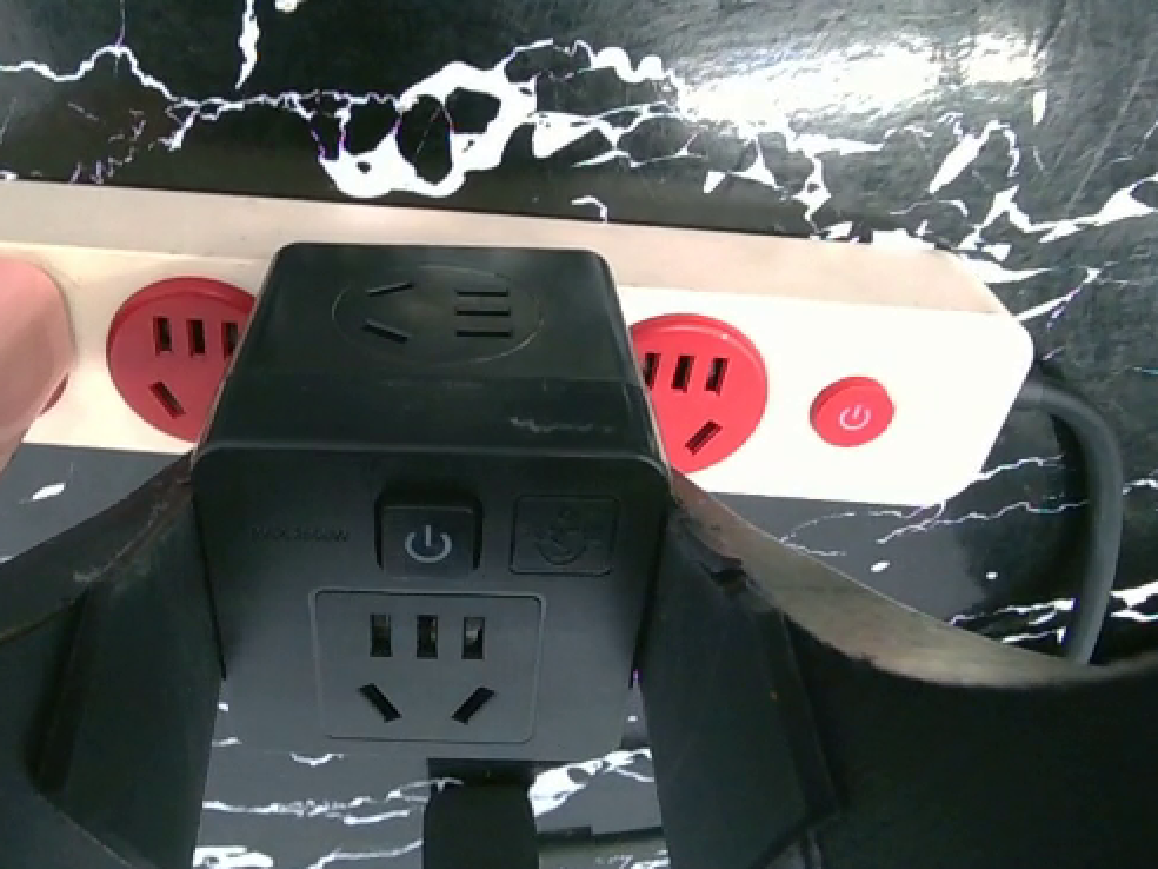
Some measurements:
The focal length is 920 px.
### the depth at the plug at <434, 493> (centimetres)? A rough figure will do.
11 centimetres

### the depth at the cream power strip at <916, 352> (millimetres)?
170 millimetres

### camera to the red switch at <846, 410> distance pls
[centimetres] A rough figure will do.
18 centimetres

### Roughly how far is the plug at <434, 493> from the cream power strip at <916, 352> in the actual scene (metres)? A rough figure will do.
0.11 metres

